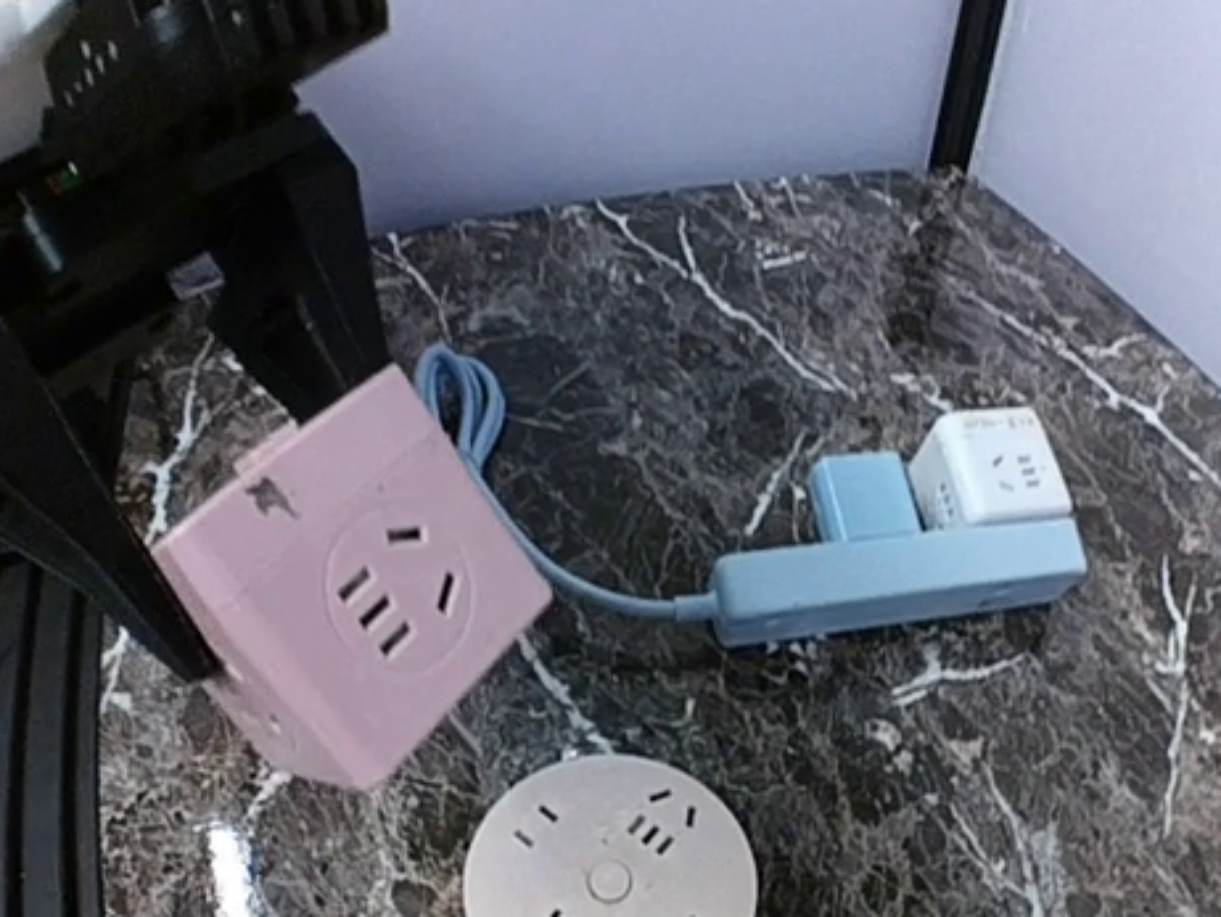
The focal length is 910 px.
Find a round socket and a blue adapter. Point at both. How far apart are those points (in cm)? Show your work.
Round socket: pixel (609, 897), depth ≈ 28.6 cm
Blue adapter: pixel (857, 495), depth ≈ 39.1 cm
Gap across the image ≈ 16.9 cm
Depth gap = 39.1 - 28.6 = 10.5 cm
Straight-line distance = √(gap across the image² + depth gap²) = √(16.9² + 10.5²) = 19.9 cm
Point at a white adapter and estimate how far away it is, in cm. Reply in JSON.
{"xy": [997, 463], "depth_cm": 40.1}
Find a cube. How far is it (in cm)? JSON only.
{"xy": [350, 574], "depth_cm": 15.1}
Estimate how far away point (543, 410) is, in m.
0.492
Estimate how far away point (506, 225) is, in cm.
63.4
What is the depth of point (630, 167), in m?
0.719
